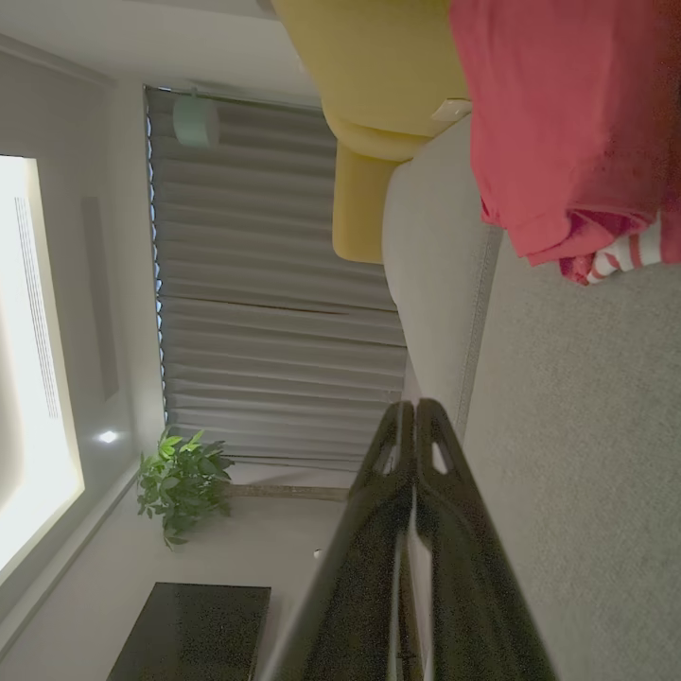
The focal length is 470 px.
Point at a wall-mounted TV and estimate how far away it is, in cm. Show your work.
Position in the image: (197, 630)
Opposite edges: (130, 631), (261, 631)
Apparent span = 261 - 130 = 131 px
Physical span: about 69.9 cm
Depth = focal length * physical span / apparent span = 470 * 69.9 / 131 = 250.8 cm
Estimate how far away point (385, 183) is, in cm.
270.8
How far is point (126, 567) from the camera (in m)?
2.97
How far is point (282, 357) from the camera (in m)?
4.04
